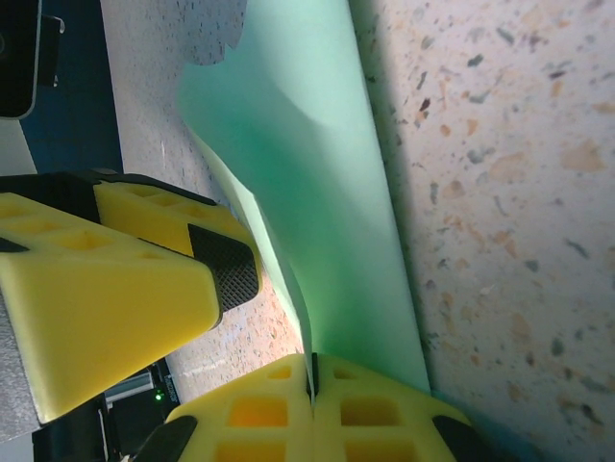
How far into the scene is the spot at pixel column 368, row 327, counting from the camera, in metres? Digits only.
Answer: 0.084
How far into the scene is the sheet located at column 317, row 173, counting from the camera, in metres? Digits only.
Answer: 0.090
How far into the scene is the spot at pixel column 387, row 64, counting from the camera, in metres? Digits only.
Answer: 0.068
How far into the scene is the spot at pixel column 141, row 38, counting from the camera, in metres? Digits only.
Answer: 0.273
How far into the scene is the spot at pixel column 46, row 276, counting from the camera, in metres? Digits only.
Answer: 0.070
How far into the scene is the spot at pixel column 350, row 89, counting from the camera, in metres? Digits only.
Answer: 0.075
